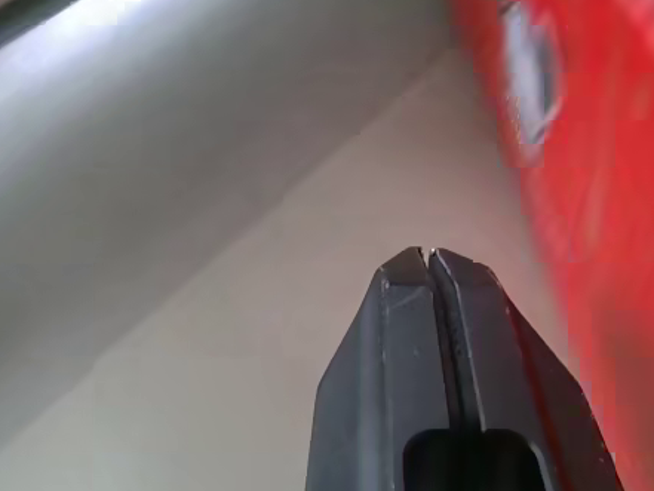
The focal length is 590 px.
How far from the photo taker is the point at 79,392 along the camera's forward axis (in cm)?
15.6

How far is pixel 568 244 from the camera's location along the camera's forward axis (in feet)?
0.401

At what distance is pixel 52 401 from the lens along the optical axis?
0.517 feet

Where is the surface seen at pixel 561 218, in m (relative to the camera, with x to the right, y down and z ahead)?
(0.052, -0.006, 0.124)

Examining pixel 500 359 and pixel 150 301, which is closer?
pixel 500 359

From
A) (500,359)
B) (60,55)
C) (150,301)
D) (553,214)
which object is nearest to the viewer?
(500,359)

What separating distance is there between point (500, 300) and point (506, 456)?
0.022 meters

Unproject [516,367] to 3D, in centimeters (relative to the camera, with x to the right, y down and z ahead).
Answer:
(2.2, 1.4, 6.6)

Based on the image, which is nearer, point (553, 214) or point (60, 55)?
point (553, 214)

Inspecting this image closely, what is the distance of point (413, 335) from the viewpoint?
70 millimetres

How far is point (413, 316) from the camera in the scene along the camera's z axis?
0.240 ft

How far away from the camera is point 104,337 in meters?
0.164

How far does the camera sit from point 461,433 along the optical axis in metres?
0.061

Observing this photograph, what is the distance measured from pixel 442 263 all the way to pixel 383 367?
0.071 feet

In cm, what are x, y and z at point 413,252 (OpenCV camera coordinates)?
(1.4, 0.1, 9.2)

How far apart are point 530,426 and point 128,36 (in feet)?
0.781

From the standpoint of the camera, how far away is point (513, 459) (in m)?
0.060

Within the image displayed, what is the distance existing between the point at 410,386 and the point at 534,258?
0.092 metres

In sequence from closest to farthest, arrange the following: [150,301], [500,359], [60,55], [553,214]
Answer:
[500,359] → [553,214] → [150,301] → [60,55]

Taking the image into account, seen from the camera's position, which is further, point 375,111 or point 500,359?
point 375,111

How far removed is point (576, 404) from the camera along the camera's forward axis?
0.065 meters

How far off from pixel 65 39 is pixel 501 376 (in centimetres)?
25.6

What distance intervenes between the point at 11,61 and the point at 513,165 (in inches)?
8.75
